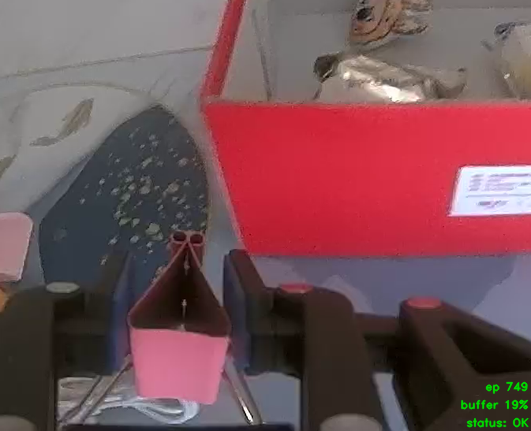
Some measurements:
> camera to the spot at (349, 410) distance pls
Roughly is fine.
I'd estimate 3in.
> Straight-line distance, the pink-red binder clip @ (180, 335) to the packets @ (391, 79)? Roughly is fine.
Best guess: 9in.
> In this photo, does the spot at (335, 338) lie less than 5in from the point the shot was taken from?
Yes.
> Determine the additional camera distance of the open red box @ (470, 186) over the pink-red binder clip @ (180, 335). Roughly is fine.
Around 4in, I think.
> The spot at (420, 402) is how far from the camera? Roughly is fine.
It's about 3in away.
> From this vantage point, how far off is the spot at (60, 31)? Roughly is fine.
Estimated at 18in.
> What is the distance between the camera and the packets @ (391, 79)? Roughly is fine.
It's 12in away.
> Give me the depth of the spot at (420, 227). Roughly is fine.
It's about 10in away.
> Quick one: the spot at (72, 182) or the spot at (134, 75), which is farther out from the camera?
The farther one is the spot at (134, 75).
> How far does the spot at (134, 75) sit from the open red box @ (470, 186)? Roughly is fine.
Around 10in.
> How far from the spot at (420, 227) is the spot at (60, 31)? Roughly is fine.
They're about 13in apart.
